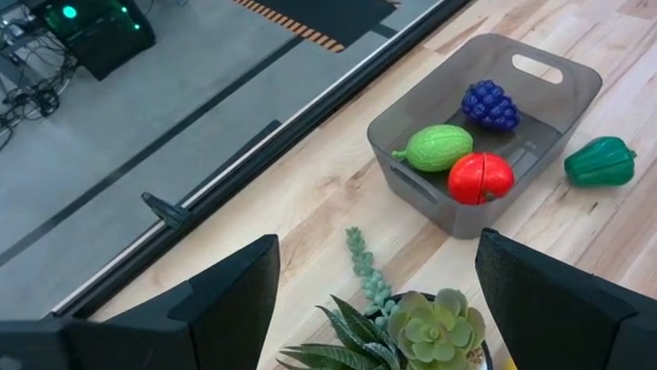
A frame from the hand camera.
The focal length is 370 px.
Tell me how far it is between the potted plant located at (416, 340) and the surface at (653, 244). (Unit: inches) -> 9.5 in
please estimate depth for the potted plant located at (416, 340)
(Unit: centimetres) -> 24.4 cm
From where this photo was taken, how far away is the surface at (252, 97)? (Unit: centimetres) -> 193.7 cm
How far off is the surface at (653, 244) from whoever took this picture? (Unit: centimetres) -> 30.9 cm
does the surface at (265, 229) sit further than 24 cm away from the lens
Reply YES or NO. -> YES
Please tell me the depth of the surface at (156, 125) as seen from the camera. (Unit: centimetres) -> 201.0 cm
